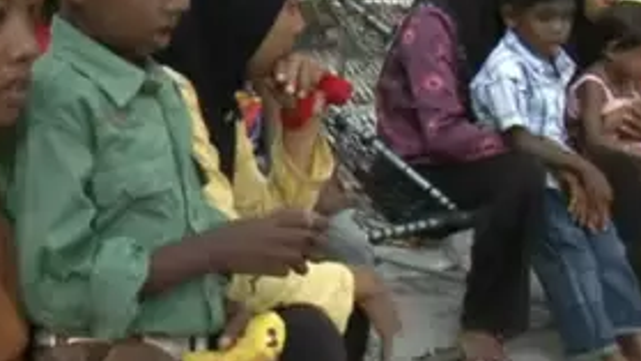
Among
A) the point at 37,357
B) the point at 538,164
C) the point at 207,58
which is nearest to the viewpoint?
the point at 37,357

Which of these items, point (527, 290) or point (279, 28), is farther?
point (527, 290)

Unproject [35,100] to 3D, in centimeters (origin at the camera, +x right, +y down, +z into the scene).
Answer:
(-42, -12, 200)

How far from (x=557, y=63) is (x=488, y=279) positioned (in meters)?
0.69

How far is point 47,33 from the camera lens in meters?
2.44

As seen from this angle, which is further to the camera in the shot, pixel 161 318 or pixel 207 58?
pixel 207 58

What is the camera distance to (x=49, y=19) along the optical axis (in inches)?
95.5

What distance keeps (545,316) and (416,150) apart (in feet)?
2.67

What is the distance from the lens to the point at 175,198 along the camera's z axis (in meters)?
2.09

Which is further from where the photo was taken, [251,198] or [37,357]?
[251,198]

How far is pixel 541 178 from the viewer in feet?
13.1

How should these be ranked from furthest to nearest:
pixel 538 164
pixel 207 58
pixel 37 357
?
1. pixel 538 164
2. pixel 207 58
3. pixel 37 357

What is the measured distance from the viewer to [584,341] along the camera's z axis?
403cm

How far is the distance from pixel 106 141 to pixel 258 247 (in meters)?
0.28

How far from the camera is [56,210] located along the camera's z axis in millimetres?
1874

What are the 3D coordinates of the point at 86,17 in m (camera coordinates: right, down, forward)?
(-0.37, -0.26, 2.15)

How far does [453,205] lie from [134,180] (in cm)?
230

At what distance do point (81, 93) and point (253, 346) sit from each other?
1.48ft

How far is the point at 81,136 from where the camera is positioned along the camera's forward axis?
201 cm

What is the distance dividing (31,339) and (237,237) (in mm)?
326

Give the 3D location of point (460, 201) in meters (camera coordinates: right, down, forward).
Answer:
(0.42, 0.06, 4.21)

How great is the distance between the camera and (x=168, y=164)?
2.10m

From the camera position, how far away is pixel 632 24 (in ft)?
14.2
